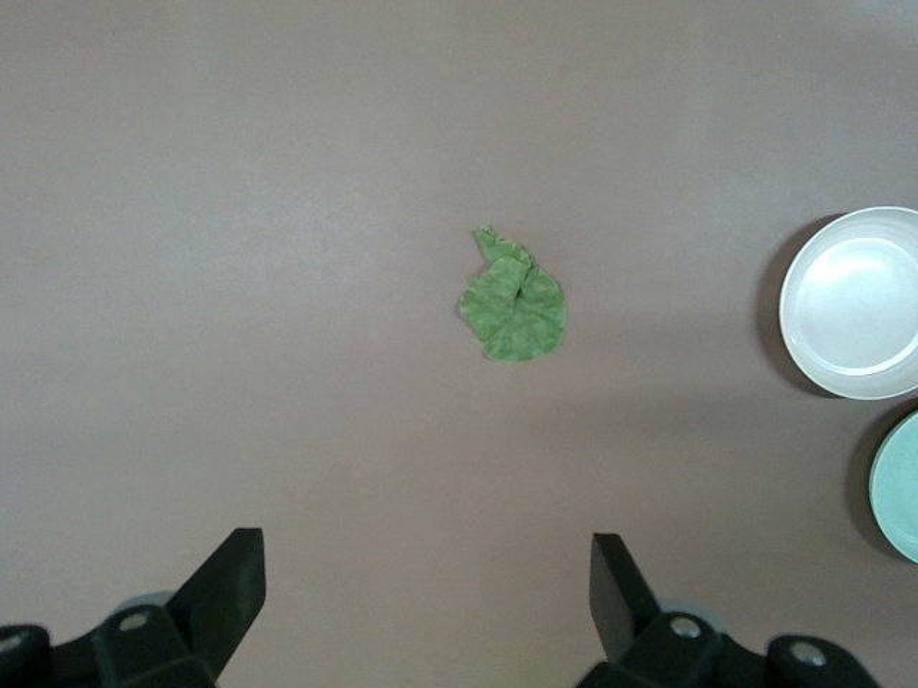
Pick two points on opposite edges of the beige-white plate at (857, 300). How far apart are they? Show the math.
True size ≈ 18.9 cm
Edges: (848, 214), (848, 397)
Size in the image = 397 − 214 = 183 px
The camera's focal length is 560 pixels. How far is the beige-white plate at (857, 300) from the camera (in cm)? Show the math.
Distance = focal length × true size ÷ size in the image = 560 × 18.9 ÷ 183 = 57.8 cm
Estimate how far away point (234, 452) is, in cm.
61.9
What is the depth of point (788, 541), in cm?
62.0
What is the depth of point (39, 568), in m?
0.639
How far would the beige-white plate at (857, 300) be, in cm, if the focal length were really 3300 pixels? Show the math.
Distance = focal length × true size ÷ size in the image = 3300 × 18.9 ÷ 183 = 340.8 cm
